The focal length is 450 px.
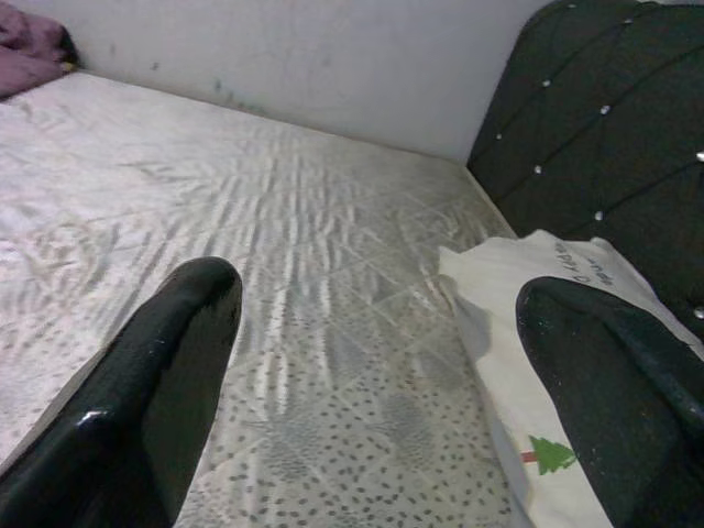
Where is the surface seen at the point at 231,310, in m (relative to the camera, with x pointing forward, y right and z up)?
(0.098, -0.027, -0.011)

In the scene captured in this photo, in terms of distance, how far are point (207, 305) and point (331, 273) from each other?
70.4 centimetres

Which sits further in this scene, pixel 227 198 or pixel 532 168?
pixel 532 168

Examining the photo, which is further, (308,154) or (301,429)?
(308,154)

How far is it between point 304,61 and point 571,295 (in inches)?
55.25

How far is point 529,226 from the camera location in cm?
109.2

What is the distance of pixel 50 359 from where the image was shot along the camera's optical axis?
498mm

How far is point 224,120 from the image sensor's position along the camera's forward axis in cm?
128.0

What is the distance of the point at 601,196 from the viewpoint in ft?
2.878

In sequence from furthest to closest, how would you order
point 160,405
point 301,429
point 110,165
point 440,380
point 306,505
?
point 110,165 → point 440,380 → point 301,429 → point 306,505 → point 160,405

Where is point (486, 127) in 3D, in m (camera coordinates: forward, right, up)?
(1.406, 0.419, 0.428)

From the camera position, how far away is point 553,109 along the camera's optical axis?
1078 millimetres

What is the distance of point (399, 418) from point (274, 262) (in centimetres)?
34.4

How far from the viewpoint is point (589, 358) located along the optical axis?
0.079 m

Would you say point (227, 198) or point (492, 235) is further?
point (492, 235)

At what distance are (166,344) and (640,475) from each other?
2.95 inches

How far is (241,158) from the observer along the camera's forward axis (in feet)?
3.556

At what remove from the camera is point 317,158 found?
47.97 inches

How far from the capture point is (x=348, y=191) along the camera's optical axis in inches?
42.96

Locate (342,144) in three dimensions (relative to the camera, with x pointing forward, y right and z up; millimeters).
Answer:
(1367, -37, 361)

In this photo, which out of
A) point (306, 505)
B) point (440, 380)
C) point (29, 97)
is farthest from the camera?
point (29, 97)

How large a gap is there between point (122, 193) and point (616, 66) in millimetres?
1004

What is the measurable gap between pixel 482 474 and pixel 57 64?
141.8 centimetres
